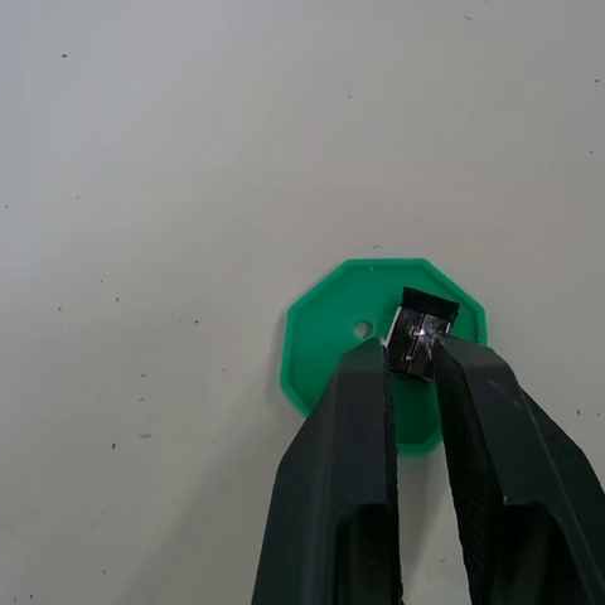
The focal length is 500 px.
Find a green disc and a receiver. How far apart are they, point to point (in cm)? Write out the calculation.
Green disc: at (319, 334), depth ≈ 11.7 cm
Receiver: at (416, 335), depth ≈ 10.9 cm
Difference across the image ≈ 2.2 cm
Depth difference = 11.7 − 10.9 = 0.8 cm
Total distance = √(difference across the image² + depth difference²) = √(2.2² + 0.8²) = 2.3 cm
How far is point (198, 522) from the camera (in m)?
0.11
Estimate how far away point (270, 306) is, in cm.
13.1
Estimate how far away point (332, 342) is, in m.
0.12
